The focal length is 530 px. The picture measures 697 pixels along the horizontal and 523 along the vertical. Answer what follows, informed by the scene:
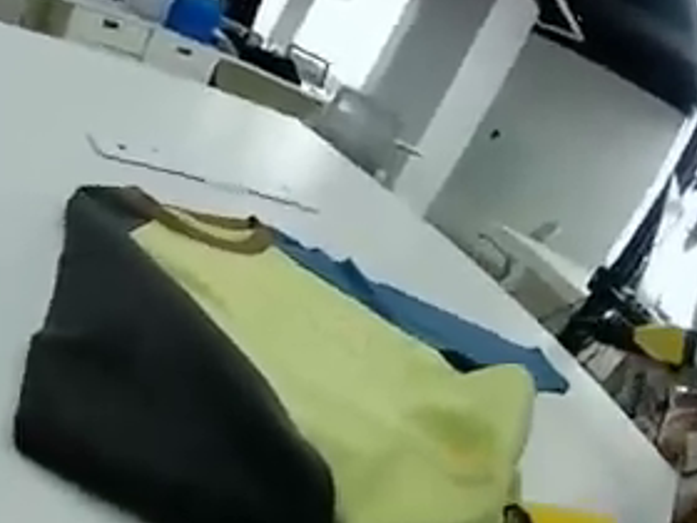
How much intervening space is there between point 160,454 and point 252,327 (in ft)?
0.474

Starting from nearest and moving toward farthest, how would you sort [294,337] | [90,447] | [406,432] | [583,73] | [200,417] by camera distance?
[90,447] → [200,417] → [406,432] → [294,337] → [583,73]

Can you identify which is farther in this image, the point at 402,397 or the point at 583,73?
the point at 583,73

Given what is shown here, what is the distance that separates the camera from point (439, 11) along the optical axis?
4.193m

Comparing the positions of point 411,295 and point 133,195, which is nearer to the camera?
point 133,195

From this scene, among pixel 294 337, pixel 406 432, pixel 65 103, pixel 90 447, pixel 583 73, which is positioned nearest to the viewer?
pixel 90 447

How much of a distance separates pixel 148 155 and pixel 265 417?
37.8cm

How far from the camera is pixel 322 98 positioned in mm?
3039

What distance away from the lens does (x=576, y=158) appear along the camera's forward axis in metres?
4.623

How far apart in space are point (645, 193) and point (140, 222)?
491.5 cm

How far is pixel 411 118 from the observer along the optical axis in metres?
4.246

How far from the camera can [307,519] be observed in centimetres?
17.7

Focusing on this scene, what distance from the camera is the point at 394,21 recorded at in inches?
201.60

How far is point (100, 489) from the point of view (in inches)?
6.27

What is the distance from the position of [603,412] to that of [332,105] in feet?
8.603

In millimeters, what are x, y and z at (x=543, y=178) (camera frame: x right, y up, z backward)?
(1907, 789, -4764)

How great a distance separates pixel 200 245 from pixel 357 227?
342 mm

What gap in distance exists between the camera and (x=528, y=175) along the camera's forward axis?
484.4 centimetres

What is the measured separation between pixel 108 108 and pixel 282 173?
26.0cm

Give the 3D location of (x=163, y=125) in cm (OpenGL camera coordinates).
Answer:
(-22.8, 17.6, -62.2)

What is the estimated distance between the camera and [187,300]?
0.243m

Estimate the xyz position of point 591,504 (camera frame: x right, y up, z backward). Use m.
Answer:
(0.236, -0.207, -0.407)

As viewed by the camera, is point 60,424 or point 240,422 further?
point 240,422
